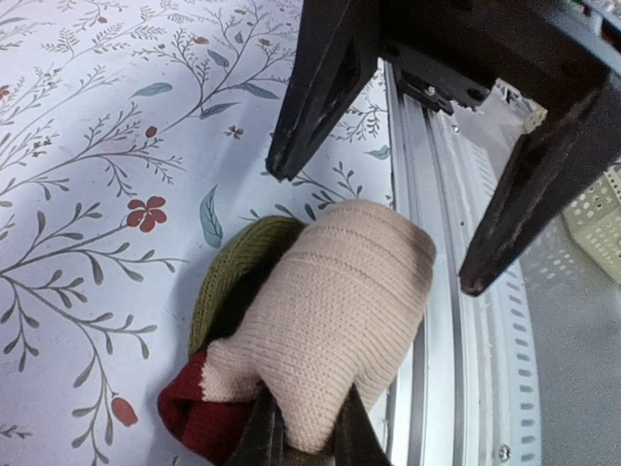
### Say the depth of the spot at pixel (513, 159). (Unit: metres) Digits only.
0.111

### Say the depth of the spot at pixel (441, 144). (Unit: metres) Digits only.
0.267

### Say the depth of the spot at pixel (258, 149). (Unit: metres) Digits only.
0.171

